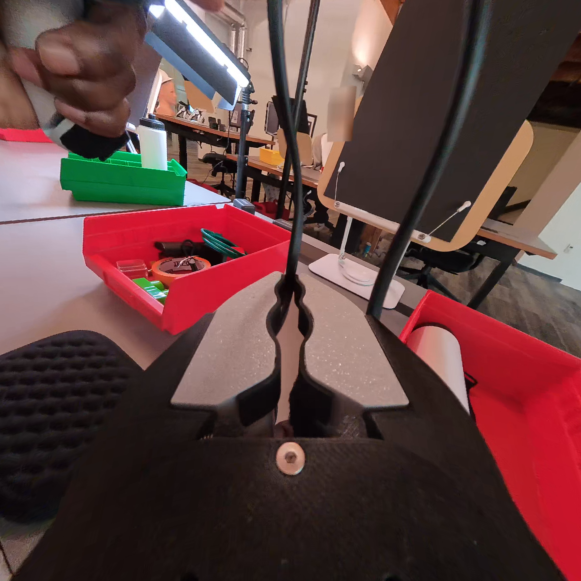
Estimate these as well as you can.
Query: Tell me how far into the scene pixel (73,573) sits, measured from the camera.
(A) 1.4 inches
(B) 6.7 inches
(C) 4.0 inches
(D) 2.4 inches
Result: (A)
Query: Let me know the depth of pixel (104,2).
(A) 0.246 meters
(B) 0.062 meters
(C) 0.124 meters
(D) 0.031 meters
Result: (C)
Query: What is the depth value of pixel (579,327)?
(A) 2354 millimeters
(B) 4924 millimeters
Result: (A)
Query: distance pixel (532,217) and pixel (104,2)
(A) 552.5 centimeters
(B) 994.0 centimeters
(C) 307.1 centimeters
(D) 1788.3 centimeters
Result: (A)
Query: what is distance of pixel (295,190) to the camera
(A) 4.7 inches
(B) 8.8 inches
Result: (A)
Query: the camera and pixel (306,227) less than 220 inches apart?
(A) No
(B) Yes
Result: (B)
